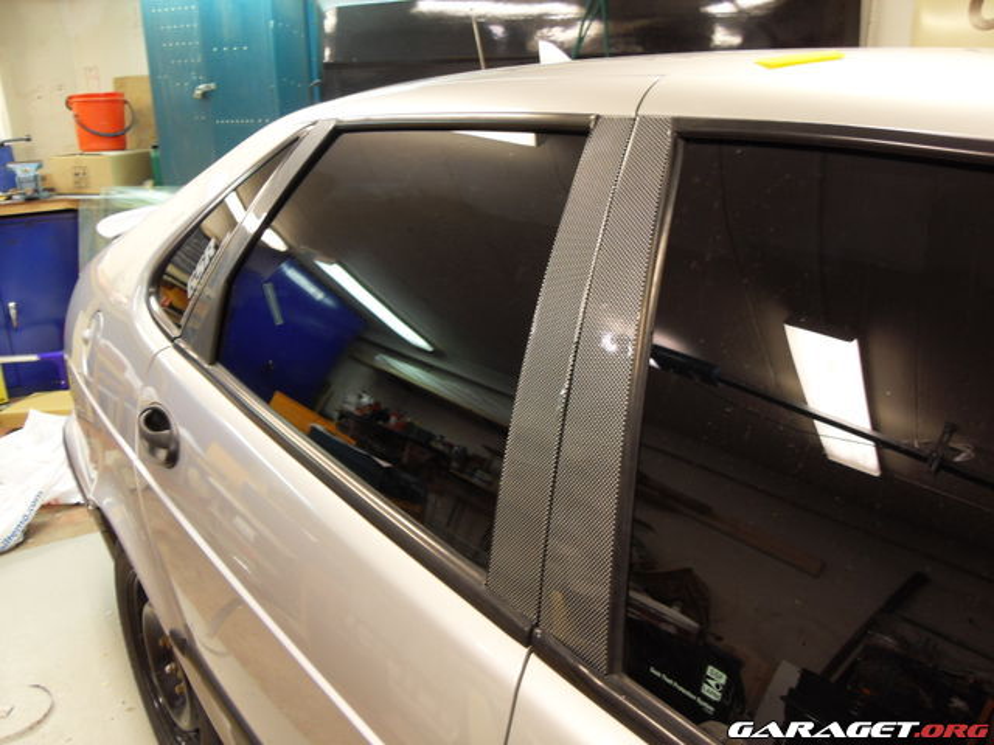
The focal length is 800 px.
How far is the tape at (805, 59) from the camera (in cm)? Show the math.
Opposite edges: (757, 65), (843, 52)
Physical span: about 9.2 cm
Span in pixels = sqrt((843 - 757)^2 + (65 - 52)^2) = 87 px
Depth = focal length * physical span / span in pixels = 800 * 9.2 / 87 = 84.6 cm
